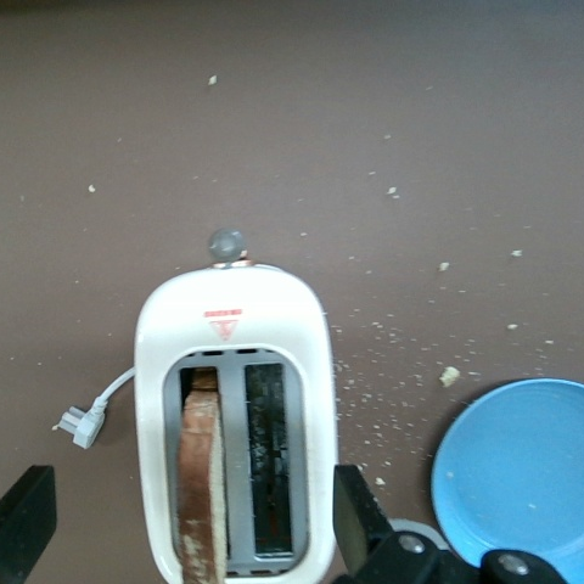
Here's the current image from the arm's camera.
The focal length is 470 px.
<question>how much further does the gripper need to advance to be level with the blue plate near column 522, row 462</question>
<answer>The approach-axis offset between the TCP and the blue plate near column 522, row 462 is 10.6 inches.</answer>
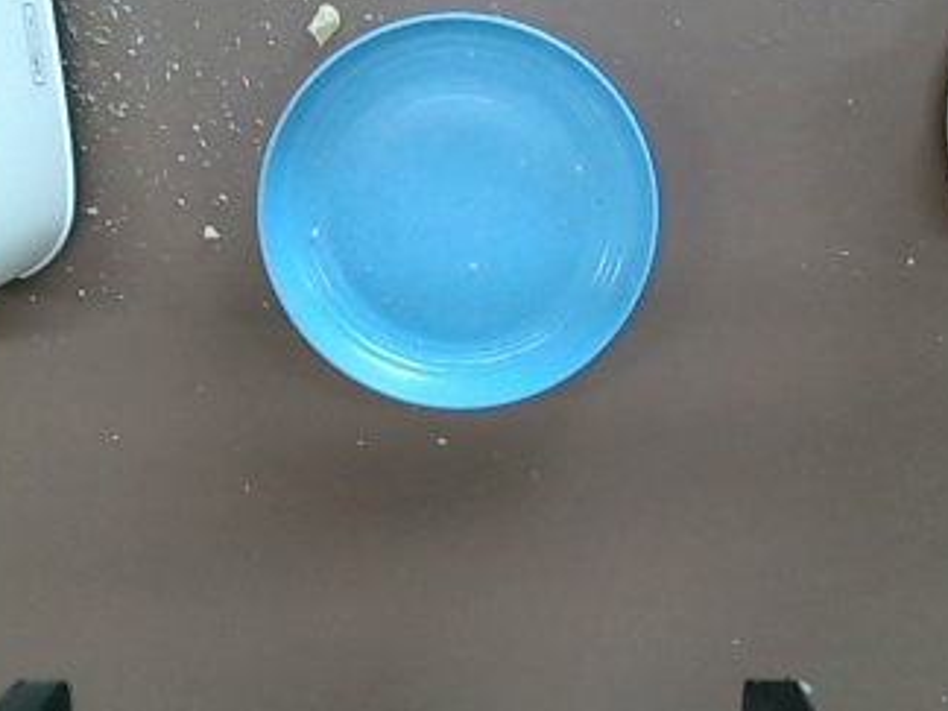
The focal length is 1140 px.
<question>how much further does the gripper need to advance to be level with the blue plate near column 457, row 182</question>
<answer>The approach-axis offset between the TCP and the blue plate near column 457, row 182 is 16.5 inches.</answer>
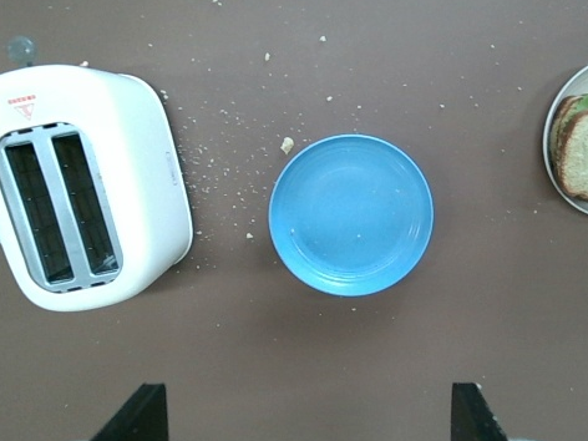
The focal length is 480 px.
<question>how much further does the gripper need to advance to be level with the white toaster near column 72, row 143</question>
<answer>The approach-axis offset between the TCP and the white toaster near column 72, row 143 is 11.1 inches.</answer>
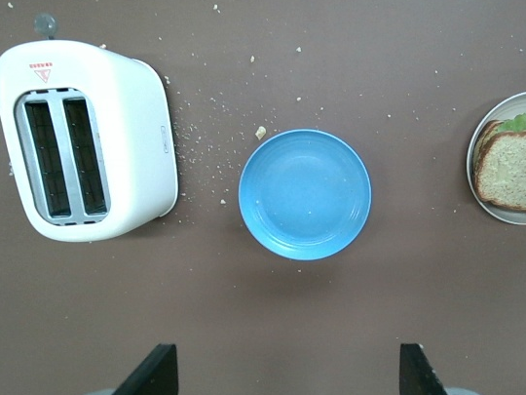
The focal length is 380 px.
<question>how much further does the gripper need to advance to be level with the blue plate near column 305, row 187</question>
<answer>The approach-axis offset between the TCP and the blue plate near column 305, row 187 is 16.6 inches.</answer>
